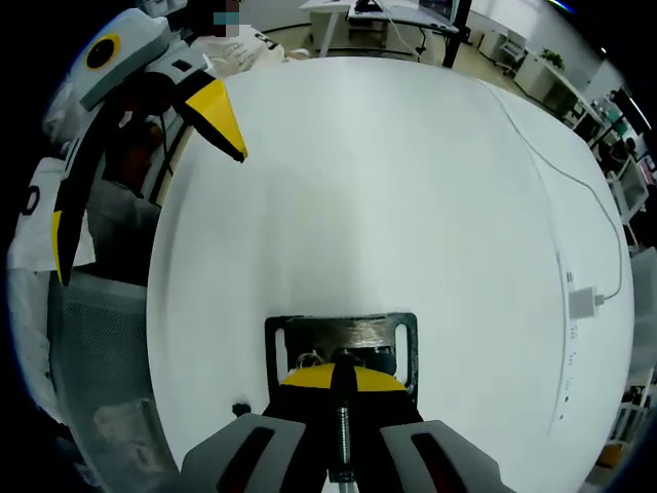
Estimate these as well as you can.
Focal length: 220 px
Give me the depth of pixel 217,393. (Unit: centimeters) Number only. 17.1
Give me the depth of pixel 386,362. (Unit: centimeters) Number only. 12.1
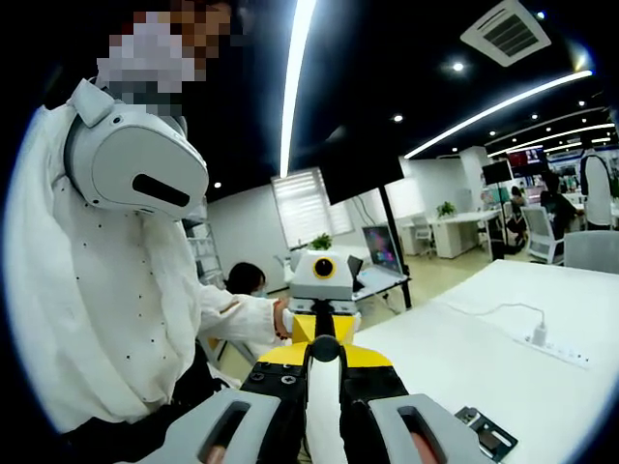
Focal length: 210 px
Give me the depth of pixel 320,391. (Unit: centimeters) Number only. 43.5
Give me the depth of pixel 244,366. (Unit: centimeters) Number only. 170.7
